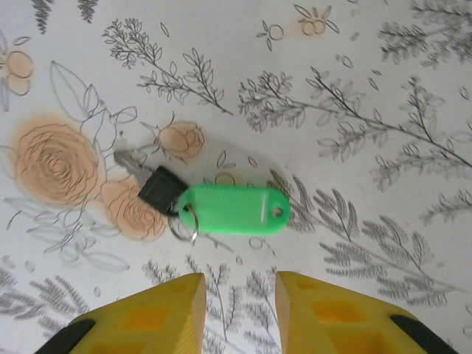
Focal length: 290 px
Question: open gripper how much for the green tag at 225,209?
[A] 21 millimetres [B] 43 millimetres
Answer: A

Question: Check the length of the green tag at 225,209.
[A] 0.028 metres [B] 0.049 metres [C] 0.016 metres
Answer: B

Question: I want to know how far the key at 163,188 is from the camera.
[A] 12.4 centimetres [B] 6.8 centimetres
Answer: A

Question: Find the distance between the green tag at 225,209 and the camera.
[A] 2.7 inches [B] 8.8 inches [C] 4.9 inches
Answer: C

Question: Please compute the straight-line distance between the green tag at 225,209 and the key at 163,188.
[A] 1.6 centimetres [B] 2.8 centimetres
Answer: B

